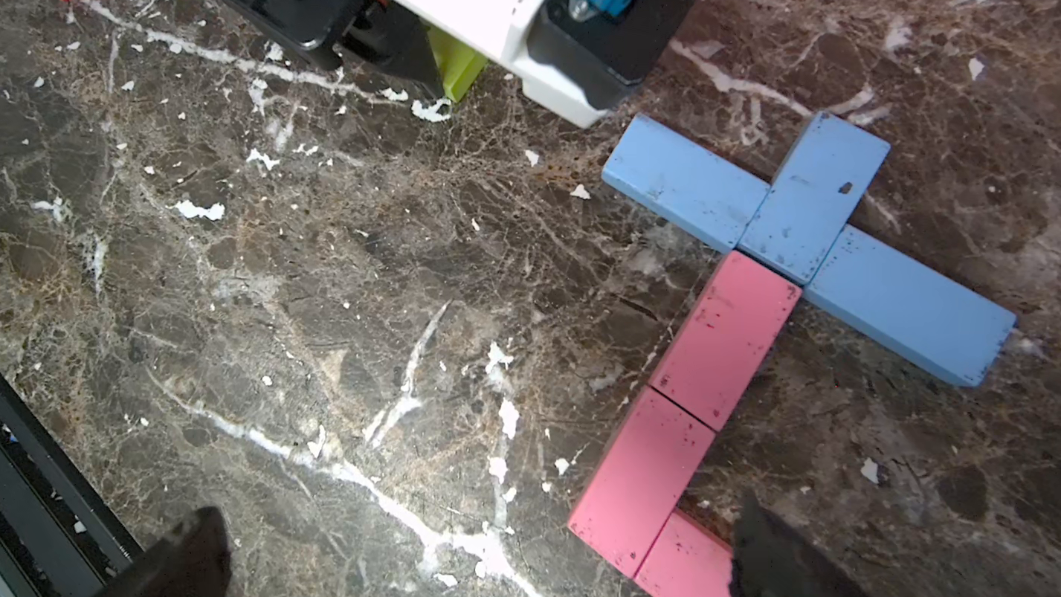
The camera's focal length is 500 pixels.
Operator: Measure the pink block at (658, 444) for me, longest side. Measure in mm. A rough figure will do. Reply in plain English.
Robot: In real life, the pink block at (658, 444) is about 59 mm long.
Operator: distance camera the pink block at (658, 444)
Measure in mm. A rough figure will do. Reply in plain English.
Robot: The camera sees the pink block at (658, 444) at a depth of 192 mm.
